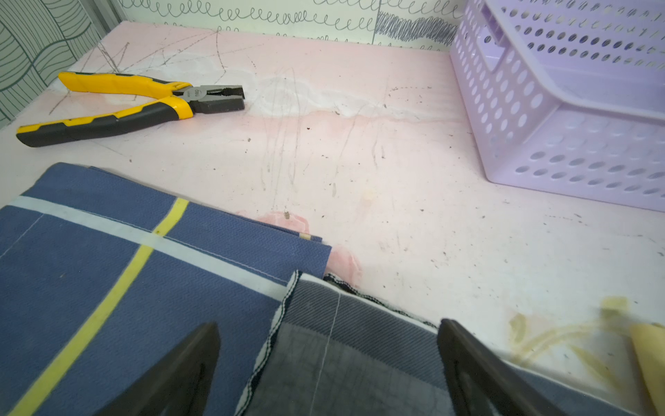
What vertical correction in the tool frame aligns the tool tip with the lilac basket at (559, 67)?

9.9 centimeters up.

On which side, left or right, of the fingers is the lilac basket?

Right.

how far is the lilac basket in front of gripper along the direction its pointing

29.7 centimeters.

